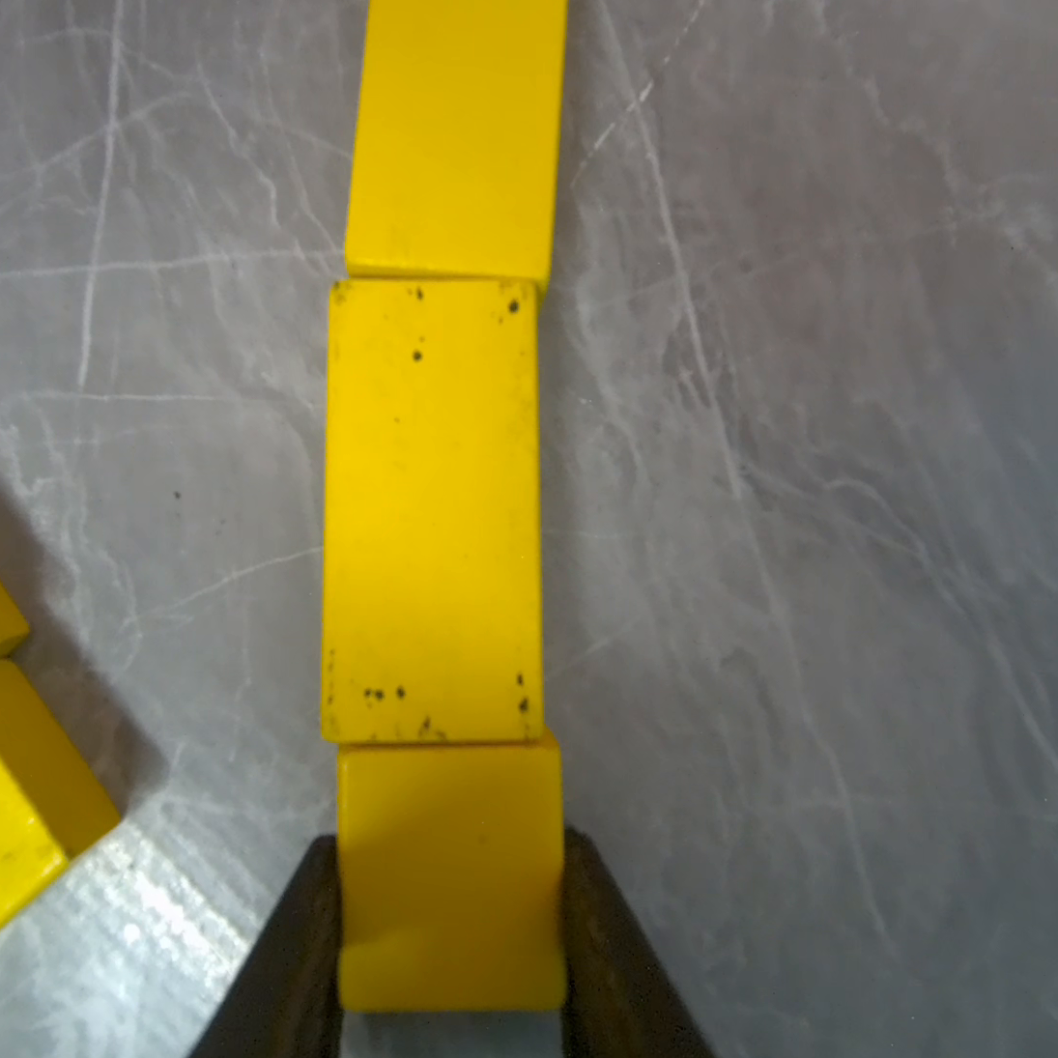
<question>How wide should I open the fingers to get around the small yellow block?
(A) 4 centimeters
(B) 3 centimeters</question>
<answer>B</answer>
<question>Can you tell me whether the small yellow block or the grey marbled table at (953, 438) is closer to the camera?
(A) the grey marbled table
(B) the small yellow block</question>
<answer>B</answer>
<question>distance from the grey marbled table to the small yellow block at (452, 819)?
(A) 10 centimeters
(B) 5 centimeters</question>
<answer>A</answer>
